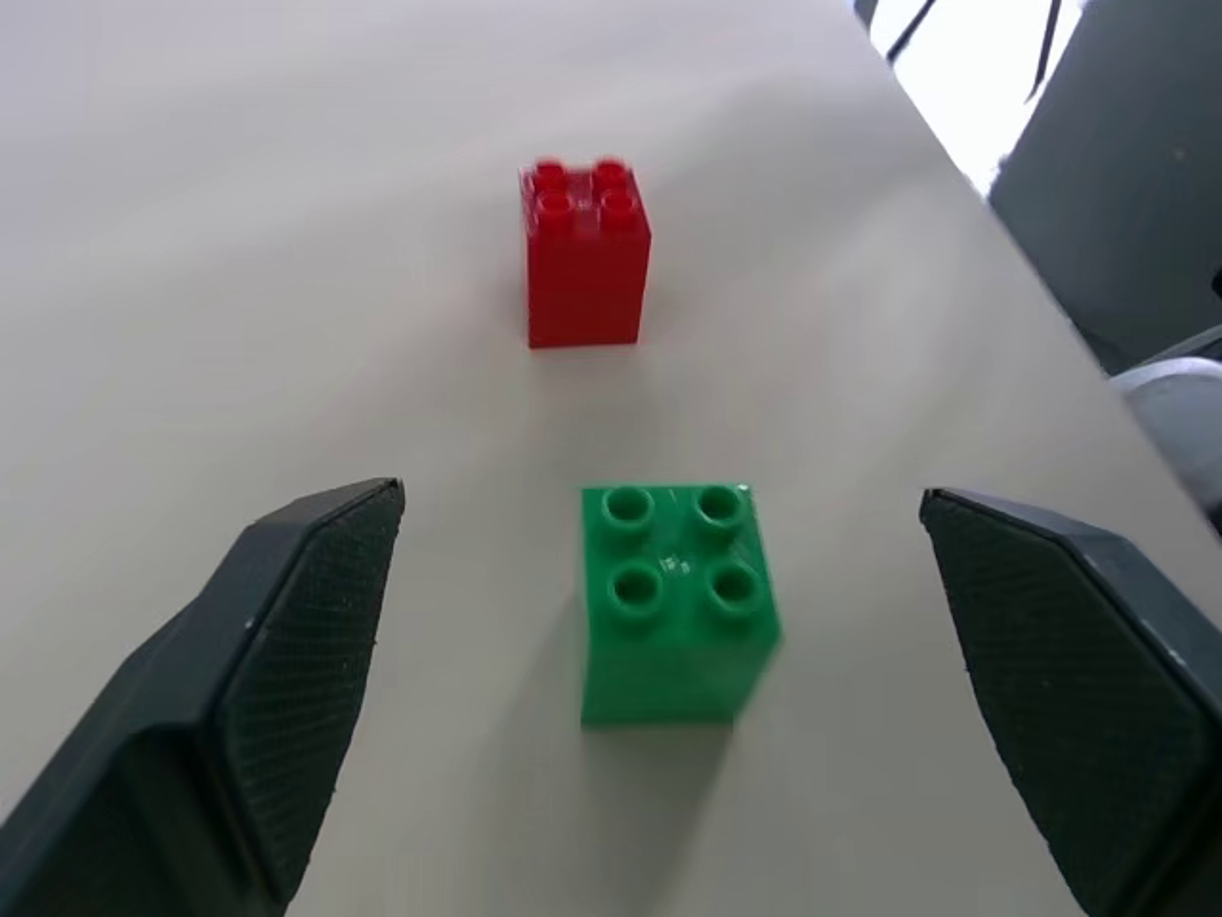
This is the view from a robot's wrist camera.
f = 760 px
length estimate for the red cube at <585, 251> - 5 centimeters
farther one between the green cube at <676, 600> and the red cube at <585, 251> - The red cube
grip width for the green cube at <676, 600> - 3 centimeters
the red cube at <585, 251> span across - 3 centimeters
